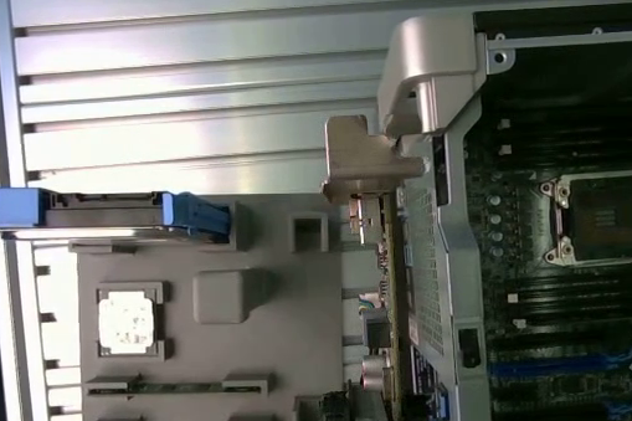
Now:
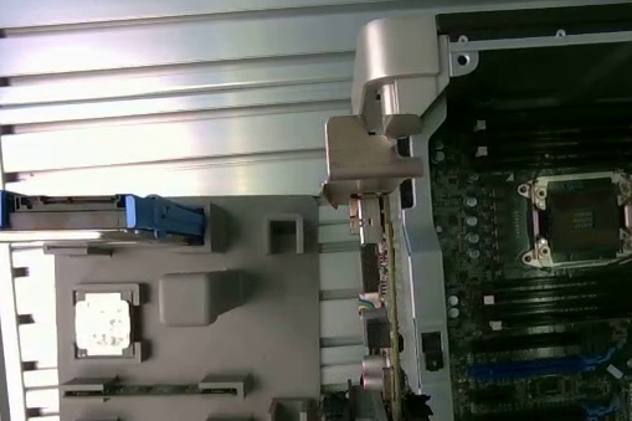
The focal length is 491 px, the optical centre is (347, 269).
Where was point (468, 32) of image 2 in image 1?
[506, 30]
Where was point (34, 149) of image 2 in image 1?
[56, 148]
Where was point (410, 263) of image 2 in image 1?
[447, 261]
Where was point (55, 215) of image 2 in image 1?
[90, 212]
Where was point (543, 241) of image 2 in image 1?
[566, 239]
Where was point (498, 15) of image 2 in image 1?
[535, 13]
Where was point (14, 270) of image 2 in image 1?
[36, 268]
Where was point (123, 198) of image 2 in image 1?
[160, 195]
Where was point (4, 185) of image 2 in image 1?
[27, 183]
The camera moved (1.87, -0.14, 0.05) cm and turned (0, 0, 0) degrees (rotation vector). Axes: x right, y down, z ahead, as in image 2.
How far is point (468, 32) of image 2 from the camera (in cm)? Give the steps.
Match in image 1: (506, 30)
Lens distortion: small
Without the rotation = (506, 30) rotated by (0, 0, 0) degrees = (506, 30)
Parallax in x = 506 - 468 = 38 px
Pixels from centre = 506 - 347 = 159 px
Depth = (focal length * move right - pixels from centre * move ahead) / parallax = (491 * 1.87 - 159 * 0.05) / 38 = (918.17 - 7.95) / 38 = 910.22 / 38 = 24.0 cm
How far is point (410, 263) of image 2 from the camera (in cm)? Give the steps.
Match in image 1: (447, 261)
Lens distortion: small
Without the rotation = (447, 261) rotated by (0, 0, 0) degrees = (447, 261)
Parallax in x = 447 - 410 = 37 px
Pixels from centre = 447 - 347 = 100 px
Depth = (focal length * move right - pixels from centre * move ahead) / parallax = (491 * 1.87 - 100 * 0.05) / 37 = (918.17 - 5) / 37 = 913.17 / 37 = 24.7 cm
